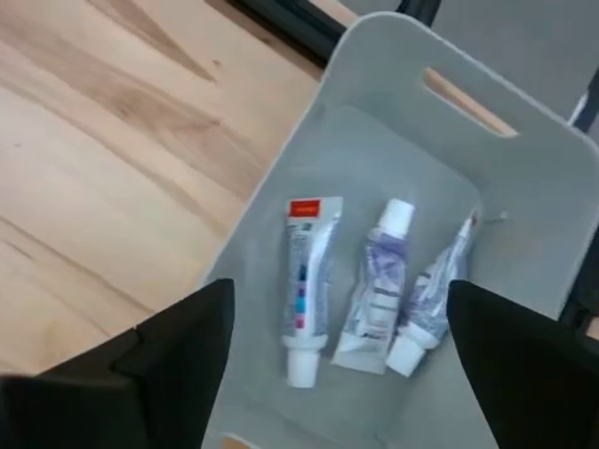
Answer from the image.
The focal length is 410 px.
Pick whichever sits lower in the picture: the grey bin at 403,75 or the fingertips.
the fingertips
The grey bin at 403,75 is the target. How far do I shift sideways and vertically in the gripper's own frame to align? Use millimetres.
right: 39 millimetres, up: 56 millimetres
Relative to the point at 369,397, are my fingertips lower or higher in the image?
higher
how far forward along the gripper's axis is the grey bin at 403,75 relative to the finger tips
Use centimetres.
12.0 centimetres
